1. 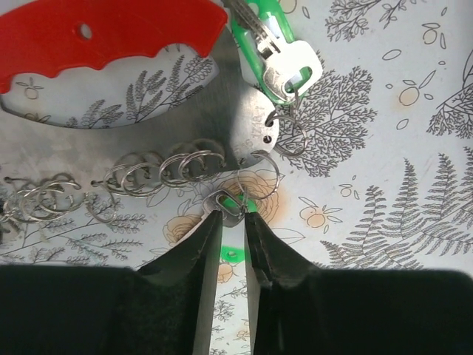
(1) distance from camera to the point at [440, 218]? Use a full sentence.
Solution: Seen from the camera, the point at [440, 218] lies at a depth of 17.2 centimeters.
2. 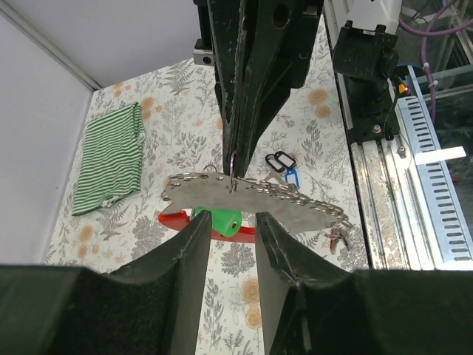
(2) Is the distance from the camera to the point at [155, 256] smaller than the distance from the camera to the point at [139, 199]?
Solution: yes
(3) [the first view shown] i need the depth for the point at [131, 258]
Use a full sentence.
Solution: The depth of the point at [131, 258] is 18.5 centimeters.
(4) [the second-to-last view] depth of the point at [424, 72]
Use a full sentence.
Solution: The estimated depth of the point at [424, 72] from the camera is 13.1 centimeters.
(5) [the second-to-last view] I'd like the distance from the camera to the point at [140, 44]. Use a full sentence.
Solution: Seen from the camera, the point at [140, 44] lies at a depth of 12.2 centimeters.
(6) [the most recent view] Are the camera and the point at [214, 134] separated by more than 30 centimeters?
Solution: yes
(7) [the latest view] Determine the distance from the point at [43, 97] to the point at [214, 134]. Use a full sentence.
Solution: Between the point at [43, 97] and the point at [214, 134], the distance is 51.2 centimeters.
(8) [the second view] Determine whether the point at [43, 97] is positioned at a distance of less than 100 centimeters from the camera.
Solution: yes
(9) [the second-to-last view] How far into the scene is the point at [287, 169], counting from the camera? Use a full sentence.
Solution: The photo places the point at [287, 169] at a depth of 15.4 centimeters.
